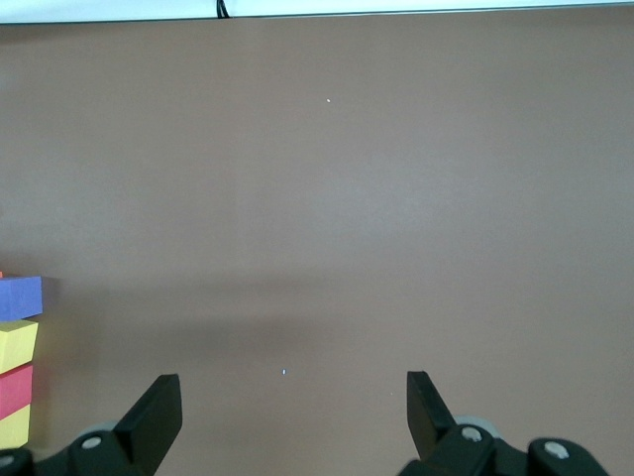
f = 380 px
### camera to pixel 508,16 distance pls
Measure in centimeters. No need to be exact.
59 centimetres

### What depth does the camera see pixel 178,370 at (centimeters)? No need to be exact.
61 centimetres

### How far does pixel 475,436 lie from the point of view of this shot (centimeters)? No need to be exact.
10 centimetres

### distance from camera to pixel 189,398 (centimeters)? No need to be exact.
61 centimetres

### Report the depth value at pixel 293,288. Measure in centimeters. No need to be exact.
60 centimetres

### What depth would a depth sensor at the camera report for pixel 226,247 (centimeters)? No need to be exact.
60 centimetres

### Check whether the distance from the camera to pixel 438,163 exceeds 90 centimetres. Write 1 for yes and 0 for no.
0

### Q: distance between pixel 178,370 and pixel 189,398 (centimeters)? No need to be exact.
5 centimetres

